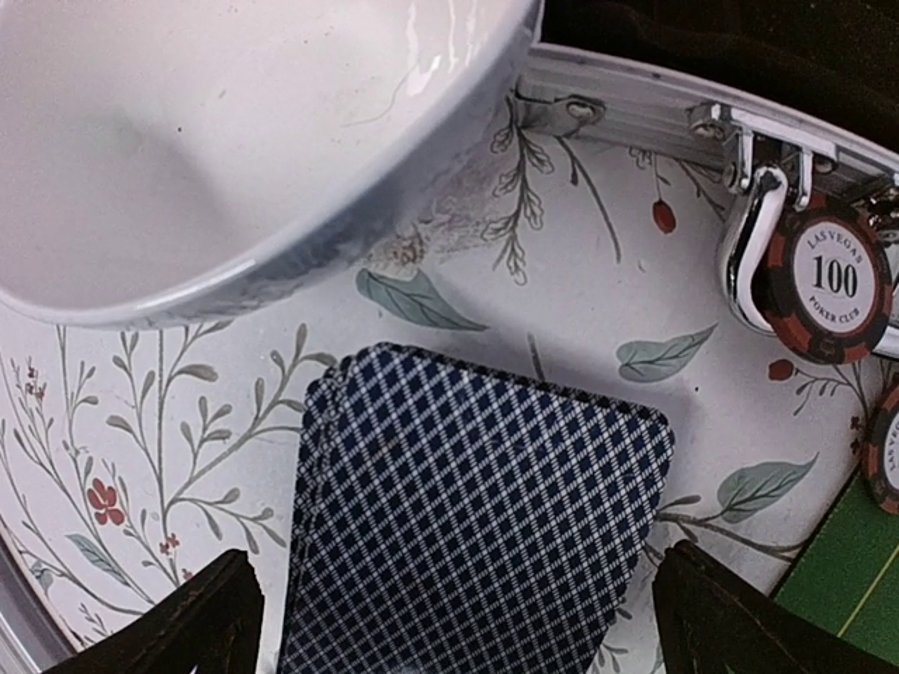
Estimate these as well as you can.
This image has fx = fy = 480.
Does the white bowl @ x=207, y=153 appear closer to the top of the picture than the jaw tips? Yes.
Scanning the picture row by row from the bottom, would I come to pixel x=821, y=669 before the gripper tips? Yes.
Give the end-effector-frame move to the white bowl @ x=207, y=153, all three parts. To get to the white bowl @ x=207, y=153: 6.4 centimetres to the left, 8.4 centimetres up and 5.3 centimetres forward.
